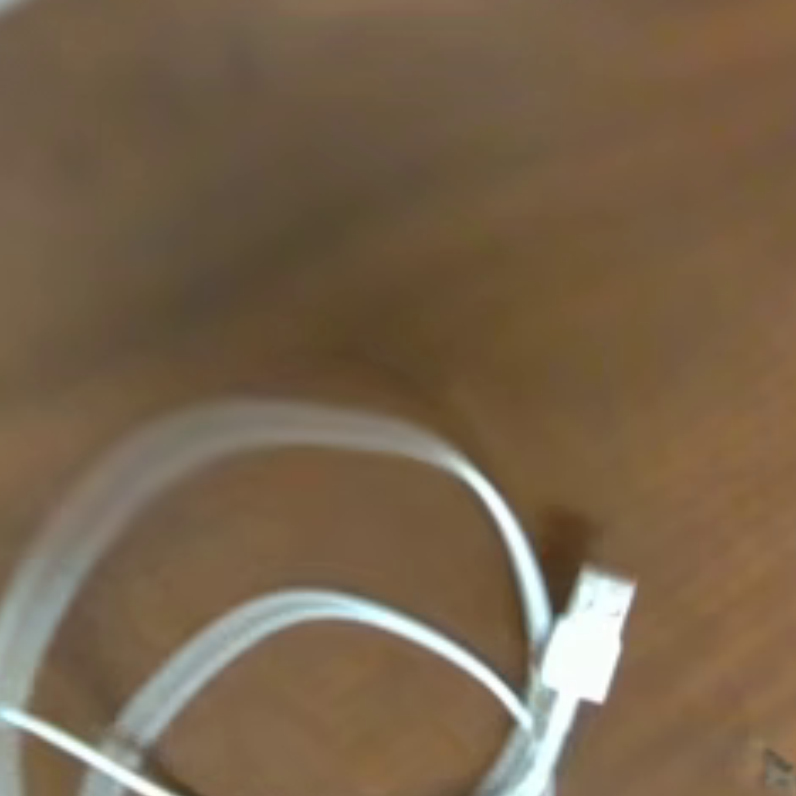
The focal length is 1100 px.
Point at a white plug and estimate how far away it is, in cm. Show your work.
Position in the image: (584, 652)
Edges: (568, 691), (608, 572)
Span in pixels = √((608 - 568)² + (691 - 572)²) = 126 px
Real span ≈ 2.8 cm
Depth = focal length × real span / span in pixels = 1100 × 2.8 / 126 = 24.4 cm
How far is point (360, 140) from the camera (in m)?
0.285
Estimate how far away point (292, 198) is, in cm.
28.2
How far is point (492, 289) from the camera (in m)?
0.272
